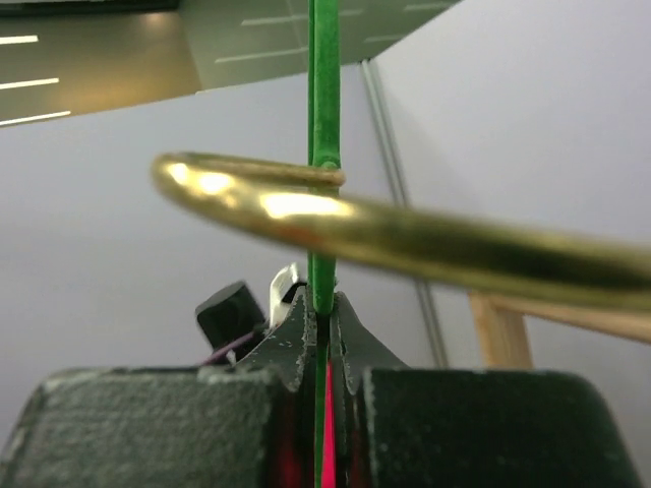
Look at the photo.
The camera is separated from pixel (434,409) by 1.3 inches.
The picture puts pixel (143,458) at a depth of 1.2 inches.
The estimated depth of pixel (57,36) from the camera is 80.8 inches.
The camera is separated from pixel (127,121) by 28.8 inches.
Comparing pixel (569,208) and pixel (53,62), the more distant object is pixel (53,62).
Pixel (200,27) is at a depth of 88.8 inches.
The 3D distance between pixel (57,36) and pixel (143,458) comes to 106.5 inches.
